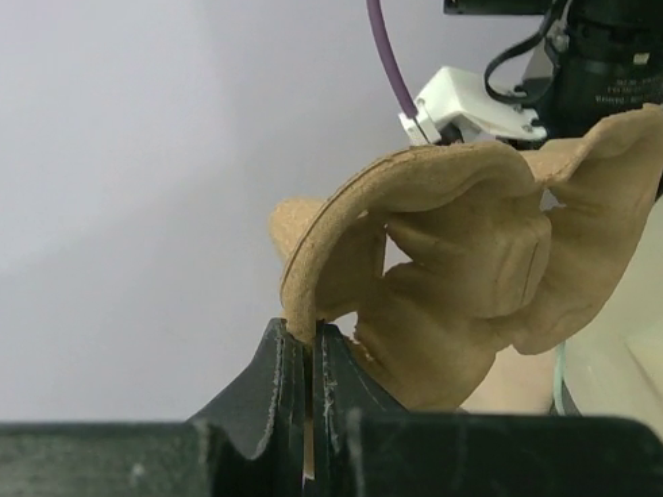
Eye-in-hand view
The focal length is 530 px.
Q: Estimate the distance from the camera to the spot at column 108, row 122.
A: ~606 mm
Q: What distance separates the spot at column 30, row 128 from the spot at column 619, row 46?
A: ~562 mm
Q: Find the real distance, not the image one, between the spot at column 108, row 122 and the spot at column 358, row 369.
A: ~593 mm
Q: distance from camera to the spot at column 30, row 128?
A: ~570 mm
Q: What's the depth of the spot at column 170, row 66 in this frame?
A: ~626 mm
